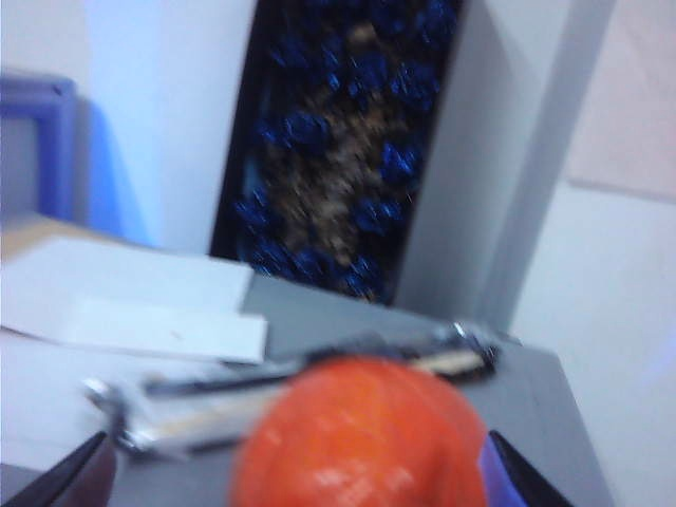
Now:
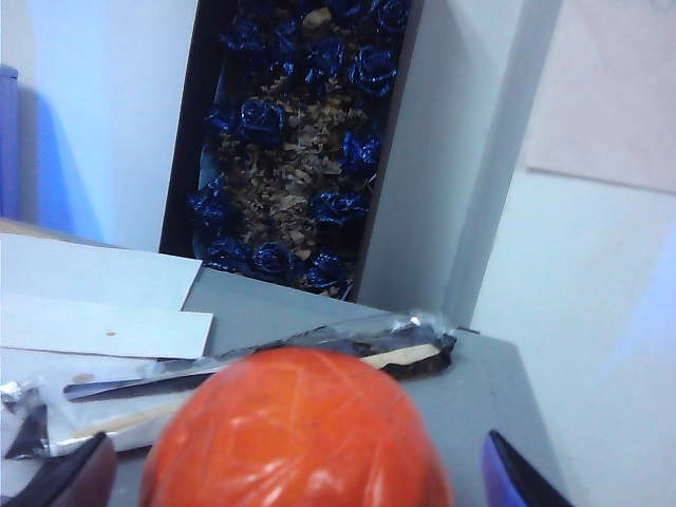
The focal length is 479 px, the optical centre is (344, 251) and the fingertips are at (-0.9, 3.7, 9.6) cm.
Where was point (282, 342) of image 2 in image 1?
[335, 348]
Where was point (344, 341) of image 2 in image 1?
[395, 351]
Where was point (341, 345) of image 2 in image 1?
[393, 355]
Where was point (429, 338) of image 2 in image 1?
[474, 349]
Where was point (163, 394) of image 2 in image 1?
[233, 395]
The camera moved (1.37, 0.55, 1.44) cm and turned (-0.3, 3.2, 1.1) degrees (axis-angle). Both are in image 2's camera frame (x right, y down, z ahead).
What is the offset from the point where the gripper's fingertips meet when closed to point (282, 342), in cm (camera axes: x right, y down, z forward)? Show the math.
In image 1: (335, 348)
Lens distortion: small
Without the rotation = (335, 348) rotated by (0.3, -3.2, -1.1) degrees = (310, 346)
Disparity in x = 310 - 282 = 28 px
Pixels from centre = 310 - 344 = -34 px
Depth = (focal length · move right - pixels from centre · move ahead) / disparity = (479 · 1.37 - (-34) · 1.44) / 28 = (656.23 - (-48.96)) / 28 = 705.19 / 28 = 25.2 cm
Right of the camera = (x - centre x) · depth / focal length = (282 - 344) · 25.2 / 479 = -3.3 cm
Down from the camera = (y - centre y) · depth / focal length = (342 - 251) · 25.2 / 479 = 4.8 cm
Offset = (right, down, depth) - fingertips = (-3.3, 4.8, 25.2) - (-0.9, 3.7, 9.6) = (-2.4, 1.1, 15.6) cm
Would closing now pinch that exact spot? no
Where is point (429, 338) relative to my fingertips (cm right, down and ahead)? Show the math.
In image 1: (474, 349)
Lens distortion: small
Without the rotation = (474, 349) rotated by (0.3, -3.2, -1.1) degrees = (447, 343)
Disparity in x = 447 - 429 = 18 px
Pixels from centre = 447 - 344 = 103 px
Depth = (focal length · move right - pixels from centre · move ahead) / disparity = (479 · 1.37 - 103 · 1.44) / 18 = (656.23 - 148.32) / 18 = 507.91 / 18 = 28.2 cm
Right of the camera = (x - centre x) · depth / focal length = (429 - 344) · 28.2 / 479 = 5.0 cm
Down from the camera = (y - centre y) · depth / focal length = (338 - 251) · 28.2 / 479 = 5.1 cm
Offset = (right, down, depth) - fingertips = (5.0, 5.1, 28.2) - (-0.9, 3.7, 9.6) = (5.9, 1.4, 18.6) cm
Would closing now pinch that exact spot? no
